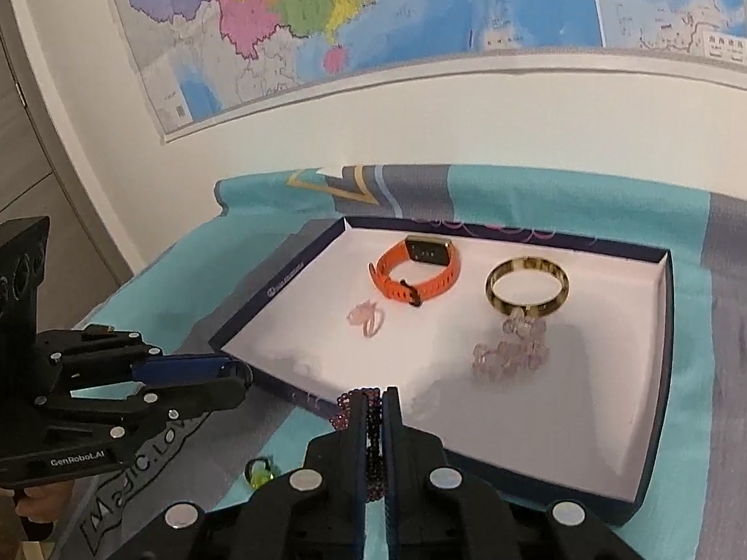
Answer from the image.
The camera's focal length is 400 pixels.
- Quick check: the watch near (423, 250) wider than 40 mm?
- yes
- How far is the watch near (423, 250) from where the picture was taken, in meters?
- 0.328 m
